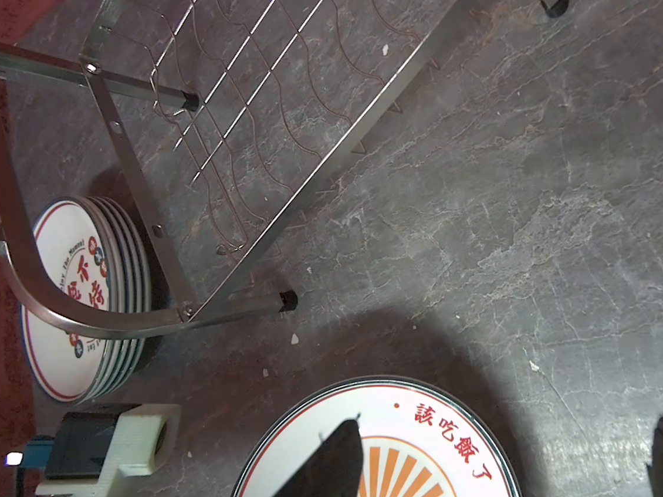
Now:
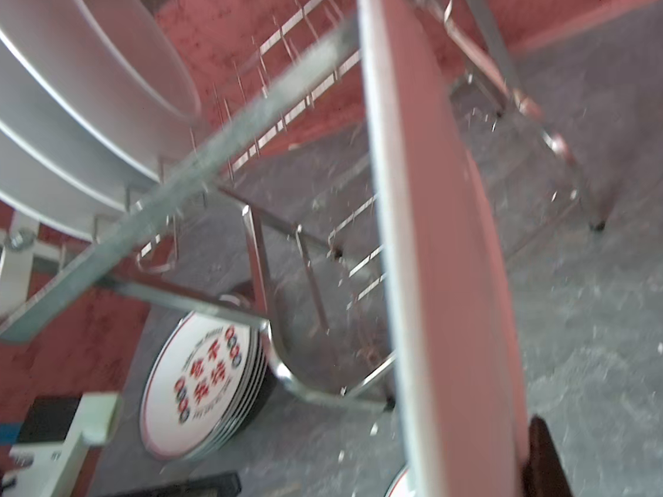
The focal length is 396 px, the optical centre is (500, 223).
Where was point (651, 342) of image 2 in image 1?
[662, 175]
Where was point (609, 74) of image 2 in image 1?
out of view
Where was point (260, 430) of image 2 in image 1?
[172, 353]
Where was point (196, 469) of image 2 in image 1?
[123, 398]
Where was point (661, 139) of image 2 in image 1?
out of view
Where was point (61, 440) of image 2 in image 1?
moved
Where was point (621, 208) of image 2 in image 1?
out of view
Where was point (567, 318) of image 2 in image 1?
[526, 155]
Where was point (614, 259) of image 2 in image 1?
[595, 41]
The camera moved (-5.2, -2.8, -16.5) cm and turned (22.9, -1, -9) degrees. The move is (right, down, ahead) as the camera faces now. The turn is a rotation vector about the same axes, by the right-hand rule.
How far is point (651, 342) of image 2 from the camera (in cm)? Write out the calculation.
Same point in image 1: (662, 175)
Lens distortion: small, but non-square pixels can throw off triangulation
Depth ≈ 38.4 cm
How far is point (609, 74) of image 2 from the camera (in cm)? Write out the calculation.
Same point in image 1: out of view, so can't triangulate
Depth ≈ 53.9 cm
